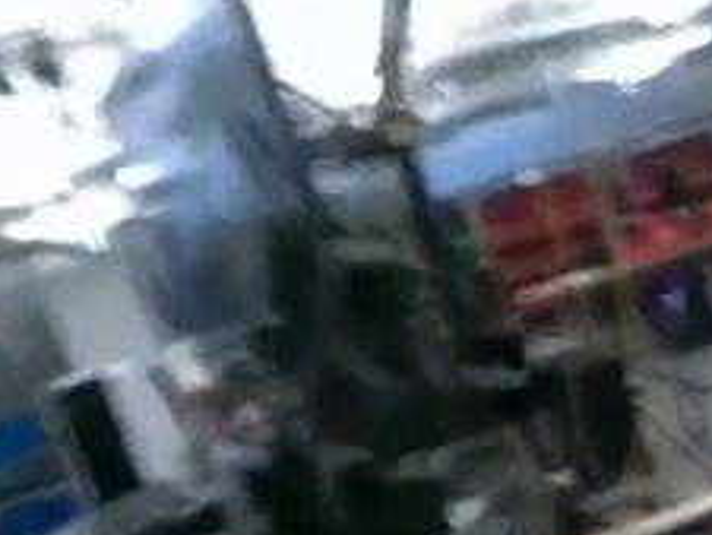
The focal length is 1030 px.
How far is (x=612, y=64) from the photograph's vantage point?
169.06 inches

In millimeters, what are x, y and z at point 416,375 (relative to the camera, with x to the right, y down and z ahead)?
(35, 63, 615)

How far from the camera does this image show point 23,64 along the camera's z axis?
4312mm

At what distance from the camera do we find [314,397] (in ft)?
1.969

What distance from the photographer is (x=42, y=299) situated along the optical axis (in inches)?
152.26

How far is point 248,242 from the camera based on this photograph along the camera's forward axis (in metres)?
0.734

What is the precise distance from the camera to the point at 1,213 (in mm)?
4275

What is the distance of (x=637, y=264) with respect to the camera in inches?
168.38

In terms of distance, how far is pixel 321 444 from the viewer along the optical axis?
1.956ft

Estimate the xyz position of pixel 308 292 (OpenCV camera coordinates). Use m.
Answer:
(-0.026, 0.017, 0.665)

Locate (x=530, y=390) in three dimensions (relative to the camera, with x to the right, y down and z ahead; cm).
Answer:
(11.1, 7.9, 66.2)

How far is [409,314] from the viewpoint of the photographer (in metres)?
0.636
